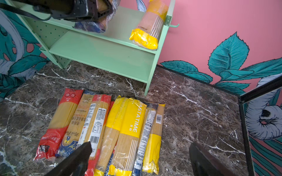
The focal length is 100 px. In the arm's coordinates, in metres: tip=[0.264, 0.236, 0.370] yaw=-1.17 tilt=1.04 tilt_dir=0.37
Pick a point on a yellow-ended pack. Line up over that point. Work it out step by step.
Yellow-ended pack: pixel (150, 25)
Where the gripper would land: (134, 155)
Gap right in the picture ~ 0.036 m
Gap up in the picture ~ 0.288 m
Picture right, in the arm's axes = (cos(yaw), sin(yaw)) = (cos(-1.17), sin(-1.17)) = (0.390, -0.921)
Picture up, in the arm's axes = (-sin(yaw), cos(yaw)) = (0.921, 0.390)
Move = gap right * picture right + gap up * picture up = 0.036 * (0.390, -0.921) + 0.288 * (0.921, 0.390) = (0.279, 0.079) m
New position = tip + move = (0.264, 0.236) + (0.279, 0.079) = (0.543, 0.315) m
Distance to move = sqrt(0.279**2 + 0.079**2) = 0.290 m
Lined up already (within 0.02 m)? 0.290 >= 0.02, so no
